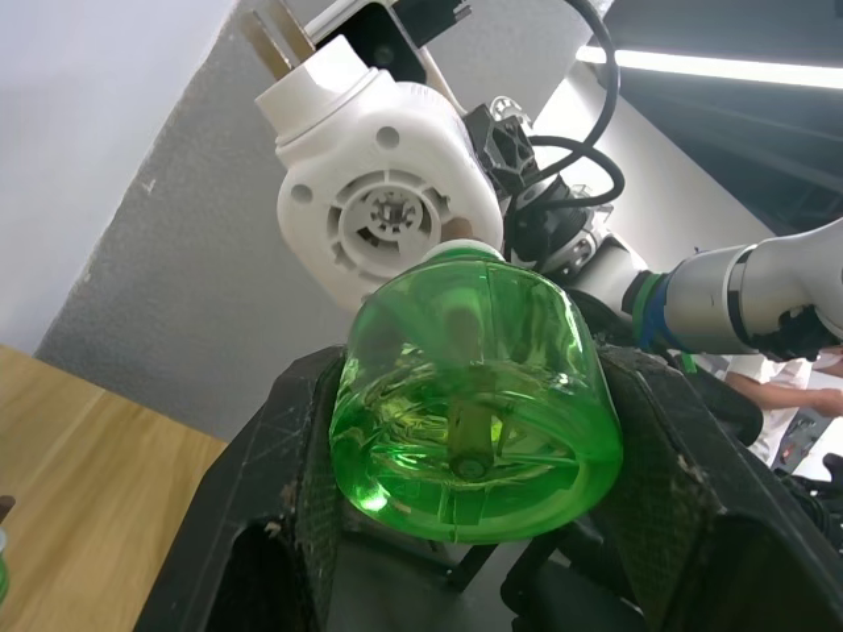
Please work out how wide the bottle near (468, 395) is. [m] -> 0.042 metres
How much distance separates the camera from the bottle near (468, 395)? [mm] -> 71 millimetres
